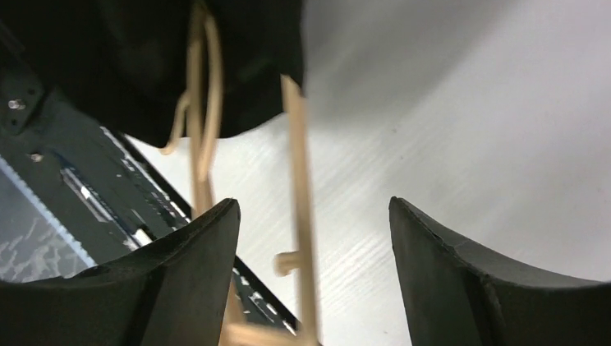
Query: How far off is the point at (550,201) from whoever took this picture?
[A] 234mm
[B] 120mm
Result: A
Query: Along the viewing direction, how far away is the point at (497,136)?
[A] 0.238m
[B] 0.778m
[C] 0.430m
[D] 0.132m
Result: A
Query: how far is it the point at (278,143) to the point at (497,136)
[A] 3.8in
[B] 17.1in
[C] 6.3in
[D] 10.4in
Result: C
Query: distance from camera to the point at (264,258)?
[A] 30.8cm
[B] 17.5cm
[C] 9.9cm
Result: A
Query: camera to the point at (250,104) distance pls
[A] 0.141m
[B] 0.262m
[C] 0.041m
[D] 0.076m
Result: B
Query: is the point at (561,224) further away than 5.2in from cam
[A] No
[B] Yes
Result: B
